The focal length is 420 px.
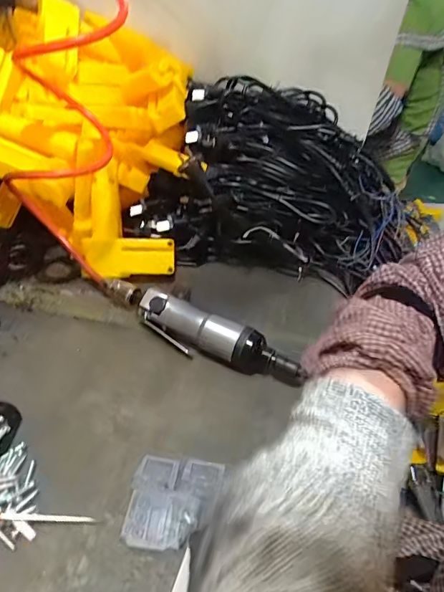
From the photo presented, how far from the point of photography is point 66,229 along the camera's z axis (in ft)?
1.78

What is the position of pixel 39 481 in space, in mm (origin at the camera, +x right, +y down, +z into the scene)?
(-145, 148, 331)

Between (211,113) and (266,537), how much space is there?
550 millimetres

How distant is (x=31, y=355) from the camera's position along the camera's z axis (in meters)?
0.42

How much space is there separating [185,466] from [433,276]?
25.3 cm

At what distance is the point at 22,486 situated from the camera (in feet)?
1.07

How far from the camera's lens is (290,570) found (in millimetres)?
135

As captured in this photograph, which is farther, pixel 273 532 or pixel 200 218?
pixel 200 218

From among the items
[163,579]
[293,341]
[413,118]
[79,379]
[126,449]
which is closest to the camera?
[163,579]

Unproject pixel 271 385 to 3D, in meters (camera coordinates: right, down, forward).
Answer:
(0.049, 0.090, 0.418)

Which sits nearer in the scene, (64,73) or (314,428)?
(314,428)

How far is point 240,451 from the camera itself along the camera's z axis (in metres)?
0.37

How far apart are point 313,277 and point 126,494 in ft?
1.14

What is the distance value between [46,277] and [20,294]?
0.04 m

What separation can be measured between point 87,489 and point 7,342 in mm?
185

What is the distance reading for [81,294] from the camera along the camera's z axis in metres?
0.49

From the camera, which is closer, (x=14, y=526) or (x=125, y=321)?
(x=14, y=526)

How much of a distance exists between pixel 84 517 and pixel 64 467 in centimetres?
4.7

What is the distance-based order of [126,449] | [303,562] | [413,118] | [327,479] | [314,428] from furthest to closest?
[413,118]
[126,449]
[314,428]
[327,479]
[303,562]

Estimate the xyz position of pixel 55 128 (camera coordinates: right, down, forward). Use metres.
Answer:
(-0.213, -0.214, 0.531)

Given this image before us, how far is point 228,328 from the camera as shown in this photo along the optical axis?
42.6 cm

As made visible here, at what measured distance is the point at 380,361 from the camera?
24.2 cm

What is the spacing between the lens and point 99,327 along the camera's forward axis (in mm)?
456
